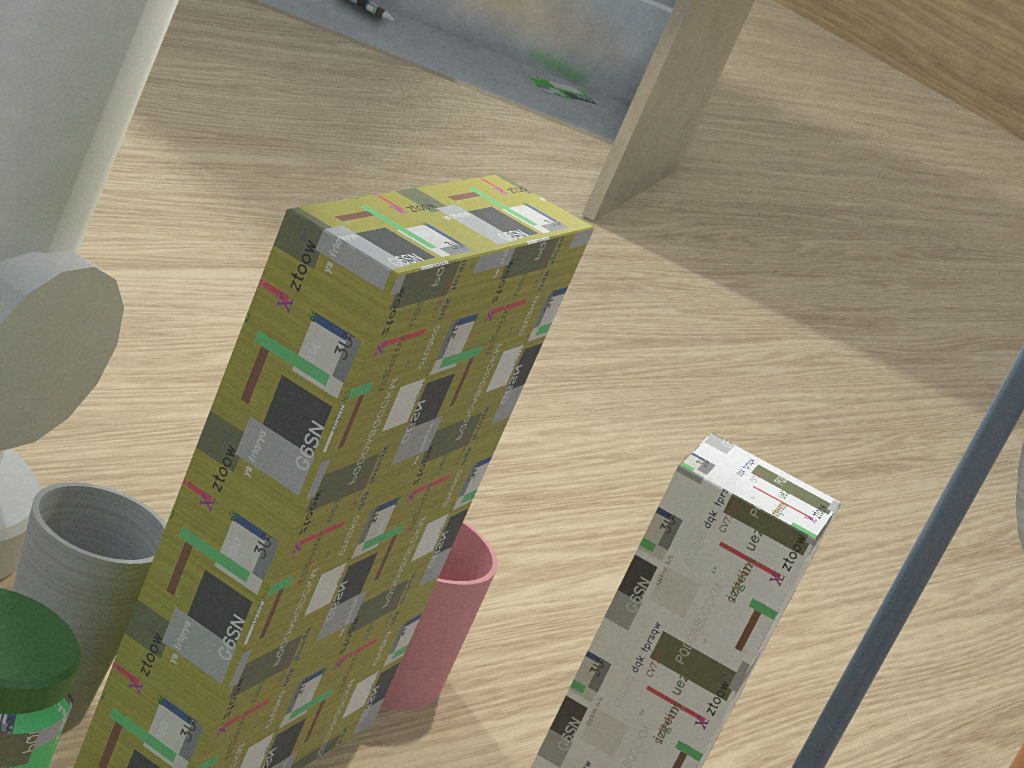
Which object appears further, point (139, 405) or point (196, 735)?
point (139, 405)

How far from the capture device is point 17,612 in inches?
28.71

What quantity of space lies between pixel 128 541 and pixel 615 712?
0.893 feet

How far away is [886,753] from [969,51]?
2.717 m

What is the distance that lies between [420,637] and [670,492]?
0.524 ft

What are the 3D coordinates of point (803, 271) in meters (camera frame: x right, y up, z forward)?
(0.328, 0.127, 2.197)

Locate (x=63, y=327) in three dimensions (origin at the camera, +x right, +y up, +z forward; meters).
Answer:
(-0.220, 0.028, 0.957)

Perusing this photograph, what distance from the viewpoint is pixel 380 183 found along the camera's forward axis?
186.9 centimetres

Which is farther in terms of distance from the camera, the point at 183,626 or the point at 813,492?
the point at 813,492

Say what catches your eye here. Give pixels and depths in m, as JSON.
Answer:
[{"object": "box", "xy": [334, 473], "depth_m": 0.809}]

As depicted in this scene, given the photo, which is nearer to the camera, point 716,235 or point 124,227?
point 124,227

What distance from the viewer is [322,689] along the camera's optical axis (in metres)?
0.936

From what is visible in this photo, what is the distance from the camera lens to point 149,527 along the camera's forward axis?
0.923 meters

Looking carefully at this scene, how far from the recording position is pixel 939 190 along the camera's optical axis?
9.583ft

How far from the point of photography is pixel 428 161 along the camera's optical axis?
1998 mm

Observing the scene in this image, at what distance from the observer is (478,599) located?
1.048m

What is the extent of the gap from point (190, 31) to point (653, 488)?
88.4 centimetres

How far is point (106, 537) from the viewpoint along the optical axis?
93.2 centimetres
